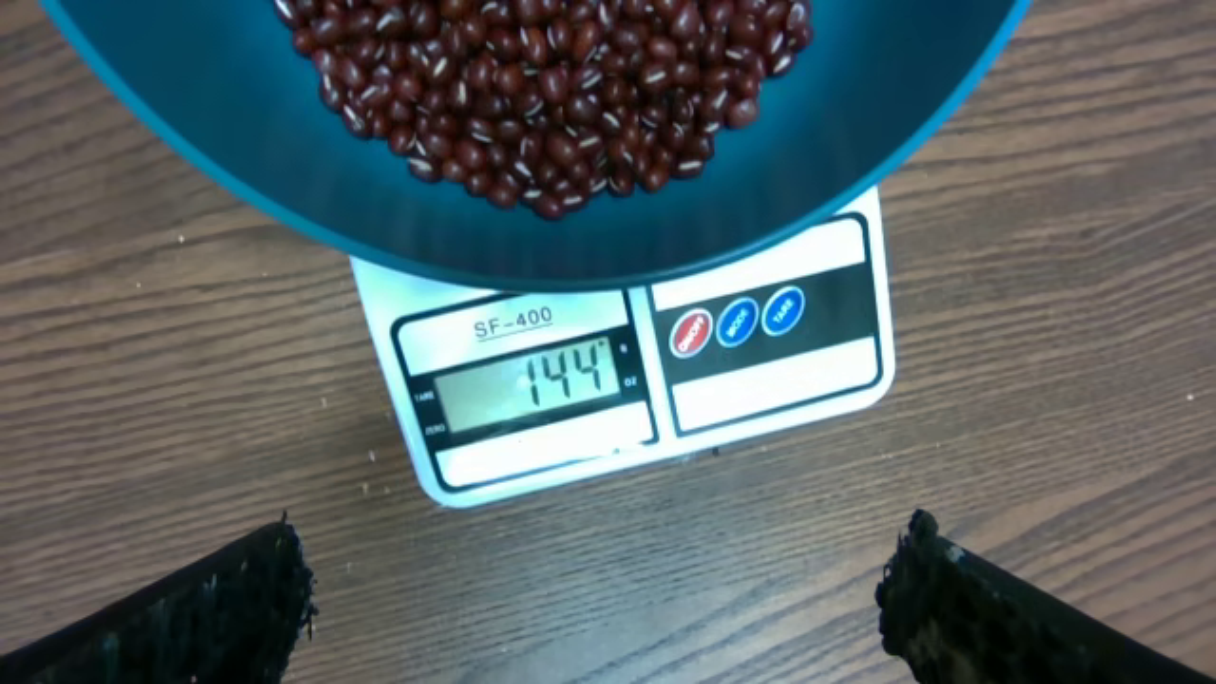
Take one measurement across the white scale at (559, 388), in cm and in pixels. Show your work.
Actual size ≈ 15.2 cm
Edge pixels: (388, 386), (889, 317)
Size in the image = sqrt((889 - 388)^2 + (386 - 317)^2) = 506 px
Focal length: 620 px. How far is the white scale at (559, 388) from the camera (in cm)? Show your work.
Depth = focal length * actual size / size in the image = 620 * 15.2 / 506 = 18.6 cm
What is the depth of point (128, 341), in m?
0.19
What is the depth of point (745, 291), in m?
0.18
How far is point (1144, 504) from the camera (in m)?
0.22
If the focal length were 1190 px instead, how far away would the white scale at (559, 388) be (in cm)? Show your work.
Depth = focal length * actual size / size in the image = 1190 * 15.2 / 506 = 35.7 cm
